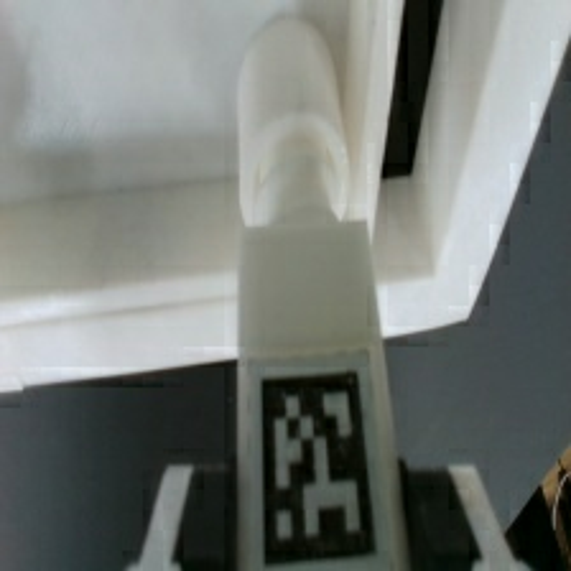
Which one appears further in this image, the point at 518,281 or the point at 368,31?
the point at 518,281

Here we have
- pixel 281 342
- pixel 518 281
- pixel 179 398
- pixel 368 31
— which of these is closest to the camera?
pixel 281 342

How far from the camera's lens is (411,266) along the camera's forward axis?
5.75 inches

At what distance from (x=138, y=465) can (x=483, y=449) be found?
0.234m

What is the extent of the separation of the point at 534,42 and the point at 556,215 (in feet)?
0.321

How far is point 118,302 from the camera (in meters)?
0.138

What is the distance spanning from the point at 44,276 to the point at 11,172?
25 millimetres

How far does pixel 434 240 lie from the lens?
144mm

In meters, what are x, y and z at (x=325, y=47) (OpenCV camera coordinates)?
(0.011, -0.040, 0.123)

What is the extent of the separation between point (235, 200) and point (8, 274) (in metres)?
0.077

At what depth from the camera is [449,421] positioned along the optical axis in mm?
262

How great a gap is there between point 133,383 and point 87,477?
0.073 m

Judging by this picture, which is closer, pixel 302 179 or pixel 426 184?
pixel 302 179

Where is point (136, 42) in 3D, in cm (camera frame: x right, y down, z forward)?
(-4.7, -4.1, 12.3)

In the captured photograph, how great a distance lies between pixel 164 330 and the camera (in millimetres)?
145

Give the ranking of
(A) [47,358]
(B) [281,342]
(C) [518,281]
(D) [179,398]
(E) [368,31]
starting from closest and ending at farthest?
(B) [281,342], (E) [368,31], (A) [47,358], (C) [518,281], (D) [179,398]

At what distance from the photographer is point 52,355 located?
146 millimetres

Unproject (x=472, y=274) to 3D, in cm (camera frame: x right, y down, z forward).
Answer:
(6.6, -0.1, 14.6)

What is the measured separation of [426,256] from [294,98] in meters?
0.075

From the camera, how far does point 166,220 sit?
0.475 feet

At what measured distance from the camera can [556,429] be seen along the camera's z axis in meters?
0.284

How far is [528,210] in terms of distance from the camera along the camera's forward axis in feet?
0.584

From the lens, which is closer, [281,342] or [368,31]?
[281,342]
